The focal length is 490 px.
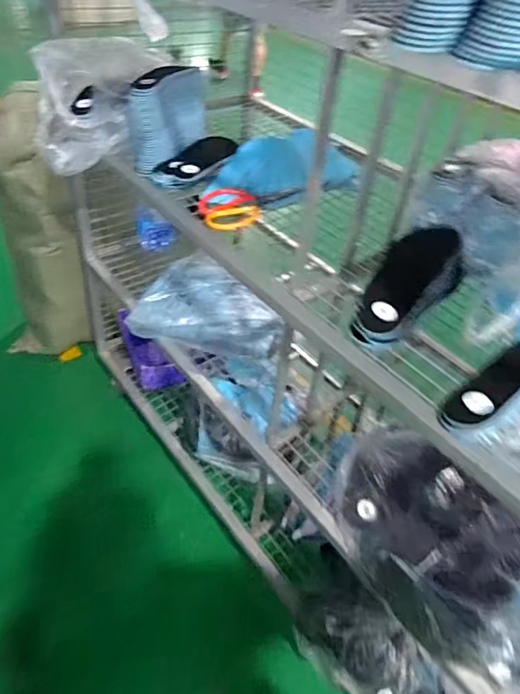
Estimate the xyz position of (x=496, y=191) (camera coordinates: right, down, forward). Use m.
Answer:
(0.355, -0.238, 0.697)

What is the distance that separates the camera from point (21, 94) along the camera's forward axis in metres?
1.084

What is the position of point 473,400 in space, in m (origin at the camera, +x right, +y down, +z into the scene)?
(0.246, 0.054, 0.577)

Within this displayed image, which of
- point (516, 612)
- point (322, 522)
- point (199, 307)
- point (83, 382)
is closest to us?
point (516, 612)

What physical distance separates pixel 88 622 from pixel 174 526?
0.992 feet

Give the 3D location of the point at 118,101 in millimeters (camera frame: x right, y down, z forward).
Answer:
(-272, -479, 882)

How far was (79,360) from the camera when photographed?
1.626 m

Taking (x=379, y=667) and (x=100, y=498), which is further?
(x=100, y=498)

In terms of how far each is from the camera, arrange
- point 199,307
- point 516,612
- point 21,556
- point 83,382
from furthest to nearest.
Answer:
point 83,382 > point 21,556 > point 199,307 > point 516,612

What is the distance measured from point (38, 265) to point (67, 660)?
39.17 inches

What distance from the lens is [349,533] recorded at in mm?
853

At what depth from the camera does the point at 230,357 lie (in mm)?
1165

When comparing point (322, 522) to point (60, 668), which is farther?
point (60, 668)

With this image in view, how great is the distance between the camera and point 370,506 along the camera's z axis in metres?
0.846

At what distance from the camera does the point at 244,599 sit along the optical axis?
1503 mm

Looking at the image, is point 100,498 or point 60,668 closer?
point 60,668

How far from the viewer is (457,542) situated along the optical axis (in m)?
0.769

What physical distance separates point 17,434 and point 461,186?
1.346 metres

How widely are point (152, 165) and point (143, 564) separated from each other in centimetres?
106.3

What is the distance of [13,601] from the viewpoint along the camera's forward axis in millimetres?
1271

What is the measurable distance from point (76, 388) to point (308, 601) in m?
0.913

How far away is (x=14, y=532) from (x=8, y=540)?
2.1 cm
